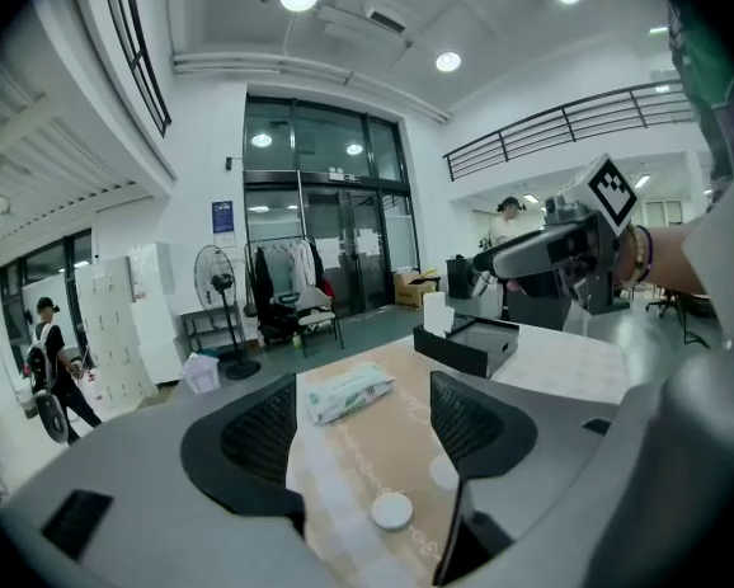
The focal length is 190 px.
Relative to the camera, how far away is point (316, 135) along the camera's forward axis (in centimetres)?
309.6

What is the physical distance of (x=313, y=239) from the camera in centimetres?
313.0

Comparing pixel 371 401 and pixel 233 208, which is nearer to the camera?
pixel 371 401

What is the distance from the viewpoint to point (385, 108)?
3.38m

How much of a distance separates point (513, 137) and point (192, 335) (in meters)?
6.96

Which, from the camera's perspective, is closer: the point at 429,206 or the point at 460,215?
the point at 429,206

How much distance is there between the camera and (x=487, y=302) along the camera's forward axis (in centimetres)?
348.6

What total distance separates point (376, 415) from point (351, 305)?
346.0 centimetres

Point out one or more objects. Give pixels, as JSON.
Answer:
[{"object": "tape measure", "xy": [393, 511]}]

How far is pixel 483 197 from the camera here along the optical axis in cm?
445.1

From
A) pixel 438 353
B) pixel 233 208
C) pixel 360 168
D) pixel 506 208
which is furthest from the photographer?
pixel 360 168

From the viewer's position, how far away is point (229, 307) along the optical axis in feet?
7.09

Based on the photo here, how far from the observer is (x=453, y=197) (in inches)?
181.20

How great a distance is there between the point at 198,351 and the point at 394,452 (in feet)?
9.95

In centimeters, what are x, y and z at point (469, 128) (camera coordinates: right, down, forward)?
(267.1, -424.3, 364.3)

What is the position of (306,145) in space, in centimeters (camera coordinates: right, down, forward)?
(-116.8, -285.4, 302.4)

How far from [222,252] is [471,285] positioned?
457.5 centimetres

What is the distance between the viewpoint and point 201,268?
2.10m
